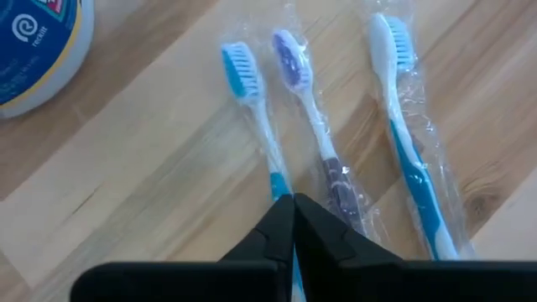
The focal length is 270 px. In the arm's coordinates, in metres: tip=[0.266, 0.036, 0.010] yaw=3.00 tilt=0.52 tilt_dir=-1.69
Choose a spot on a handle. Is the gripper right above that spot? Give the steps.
Handle: at (346, 195)
Where the gripper would land: (292, 200)
Error right in the image ≈ 0.026 m
Error up in the image ≈ 0.003 m
Image right, in the arm's axes = (cos(yaw), sin(yaw)) = (cos(3.00), sin(3.00)) = (-0.990, 0.141)
Image up, in the arm's axes = (-sin(yaw), cos(yaw)) = (-0.141, -0.990)
Move = error right * image right + error up * image up = 0.026 * (-0.990, 0.141) + 0.003 * (-0.141, -0.990) = (-0.026, 0.001) m
Target = tip + move = (0.266, 0.036) + (-0.026, 0.001) = (0.240, 0.037) m
Distance to move = sqrt((-0.026)^2 + 0.001^2) = 0.026 m
Lined up (within 0.02 m)? 0.026 >= 0.02, so no
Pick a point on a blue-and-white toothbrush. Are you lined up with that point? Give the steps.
Blue-and-white toothbrush: at (245, 78)
Where the gripper would land: (292, 200)
Error right in the image ≈ -0.021 m
Error up in the image ≈ 0.055 m
Image right, in the arm's axes = (cos(yaw), sin(yaw)) = (cos(3.00), sin(3.00)) = (-0.990, 0.141)
Image up, in the arm's axes = (-sin(yaw), cos(yaw)) = (-0.141, -0.990)
Move = error right * image right + error up * image up = -0.021 * (-0.990, 0.141) + 0.055 * (-0.141, -0.990) = (0.013, -0.057) m
Target = tip + move = (0.266, 0.036) + (0.013, -0.057) = (0.279, -0.021) m
Distance to move = sqrt(0.013^2 + (-0.057)^2) = 0.058 m
Lined up (within 0.02 m)? 0.058 >= 0.02, so no
